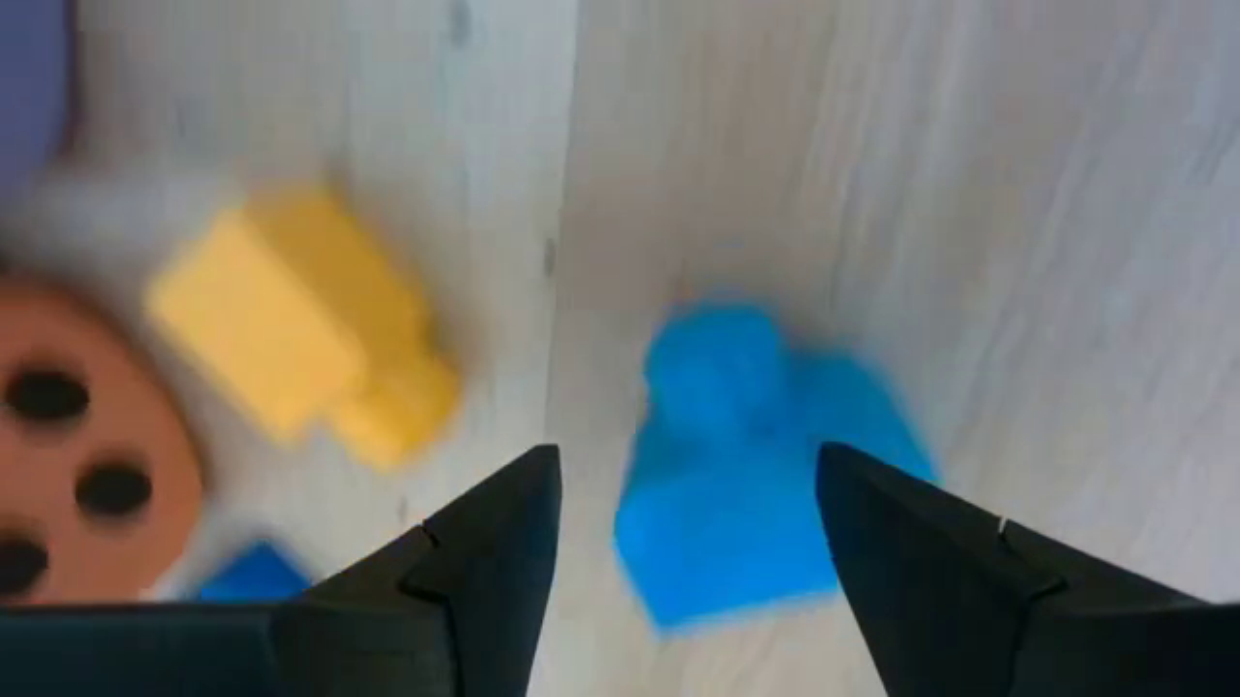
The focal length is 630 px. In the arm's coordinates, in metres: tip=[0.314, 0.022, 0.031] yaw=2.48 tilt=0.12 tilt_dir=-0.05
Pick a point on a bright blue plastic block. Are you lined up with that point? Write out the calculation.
Bright blue plastic block: pixel (746, 465)
Spot straight below the gripper: (683, 463)
Error right in the picture ≈ 0.011 m
Error up in the picture ≈ 0.001 m
Picture right, in the arm's axes = (cos(yaw), sin(yaw)) = (cos(2.48), sin(2.48)) = (-0.789, 0.614)
Picture up, in the arm's axes = (-sin(yaw), cos(yaw)) = (-0.614, -0.789)
Move = error right × picture right + error up × picture up = 0.011 × (-0.789, 0.614) + 0.001 × (-0.614, -0.789) = (-0.009, 0.006) m
Target = tip + move = (0.314, 0.022) + (-0.009, 0.006) = (0.305, 0.028) m
Distance to move = √((-0.009)² + 0.006²) = 0.011 m
Lined up (within 0.02 m)? 0.011 < 0.02, so yes
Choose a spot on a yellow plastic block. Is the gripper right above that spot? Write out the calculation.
Yellow plastic block: pixel (309, 332)
Spot straight below the gripper: (683, 463)
Error right in the picture ≈ -0.076 m
Error up in the picture ≈ 0.016 m
Picture right, in the arm's axes = (cos(yaw), sin(yaw)) = (cos(2.48), sin(2.48)) = (-0.789, 0.614)
Picture up, in the arm's axes = (-sin(yaw), cos(yaw)) = (-0.614, -0.789)
Move = error right × picture right + error up × picture up = -0.076 × (-0.789, 0.614) + 0.016 × (-0.614, -0.789) = (0.050, -0.059) m
Target = tip + move = (0.314, 0.022) + (0.050, -0.059) = (0.364, -0.037) m
Distance to move = √(0.050² + (-0.059)²) = 0.077 m
Lined up (within 0.02 m)? 0.077 ≥ 0.02, so no
